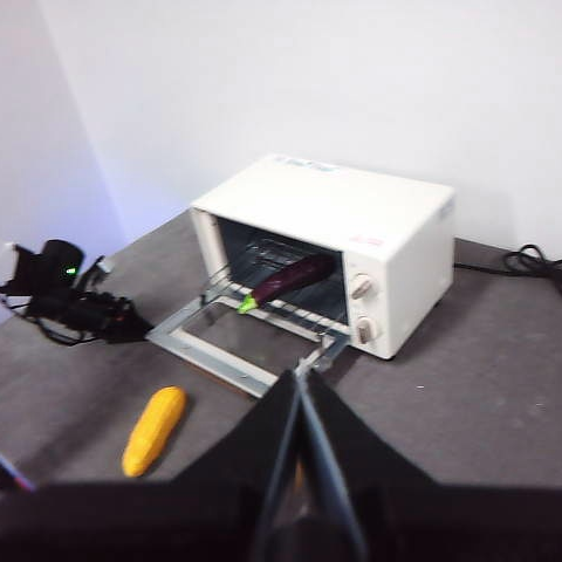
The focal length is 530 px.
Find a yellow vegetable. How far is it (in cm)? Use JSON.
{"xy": [155, 430], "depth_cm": 69.5}
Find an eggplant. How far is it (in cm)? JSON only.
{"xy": [293, 278], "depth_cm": 79.6}
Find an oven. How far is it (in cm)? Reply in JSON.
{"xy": [386, 240], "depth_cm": 67.6}
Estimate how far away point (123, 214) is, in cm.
173.0
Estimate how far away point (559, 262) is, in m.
0.895
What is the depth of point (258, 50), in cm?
103.8
